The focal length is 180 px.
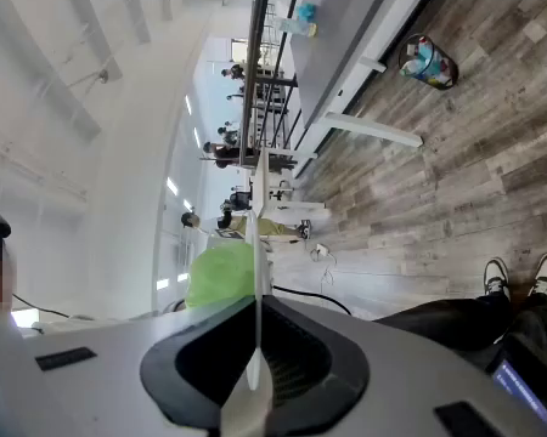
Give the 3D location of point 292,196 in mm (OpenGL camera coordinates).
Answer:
(326, 386, -3134)

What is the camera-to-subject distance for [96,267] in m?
1.806

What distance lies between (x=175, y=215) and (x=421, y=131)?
4.432m

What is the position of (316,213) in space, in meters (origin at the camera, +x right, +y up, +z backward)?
(0.516, 0.064, -2.172)

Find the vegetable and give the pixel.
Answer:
(218, 276)

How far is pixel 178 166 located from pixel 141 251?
2.545 m

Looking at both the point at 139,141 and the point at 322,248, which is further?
the point at 139,141

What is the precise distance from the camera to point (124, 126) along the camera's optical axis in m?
2.189

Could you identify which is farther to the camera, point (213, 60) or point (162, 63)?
point (213, 60)

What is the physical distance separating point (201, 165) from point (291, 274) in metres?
3.425

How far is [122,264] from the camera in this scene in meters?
1.964

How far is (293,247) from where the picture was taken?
297.2 cm

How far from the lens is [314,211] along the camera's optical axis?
7.389 feet

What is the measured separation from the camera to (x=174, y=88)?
260.8 cm

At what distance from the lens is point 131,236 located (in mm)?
2070

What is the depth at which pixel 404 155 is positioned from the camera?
0.941m

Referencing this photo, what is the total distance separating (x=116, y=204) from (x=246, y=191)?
244.3 cm

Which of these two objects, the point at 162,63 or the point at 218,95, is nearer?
the point at 162,63
